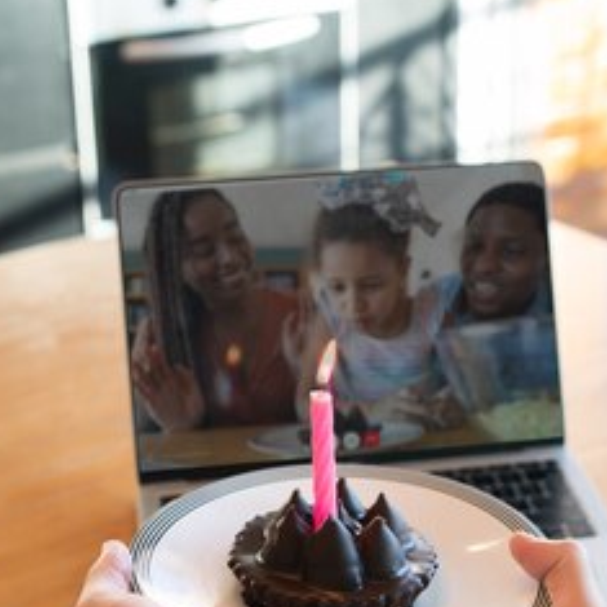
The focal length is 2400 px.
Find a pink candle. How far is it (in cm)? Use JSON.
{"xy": [324, 440], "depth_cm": 118.4}
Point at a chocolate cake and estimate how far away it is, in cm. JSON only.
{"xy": [331, 566], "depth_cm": 117.7}
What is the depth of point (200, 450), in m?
1.398
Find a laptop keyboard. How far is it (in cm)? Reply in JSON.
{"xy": [530, 494], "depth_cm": 140.3}
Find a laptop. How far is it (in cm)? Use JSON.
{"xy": [450, 329], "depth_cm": 142.5}
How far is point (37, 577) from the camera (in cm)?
134.8
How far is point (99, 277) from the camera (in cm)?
174.2
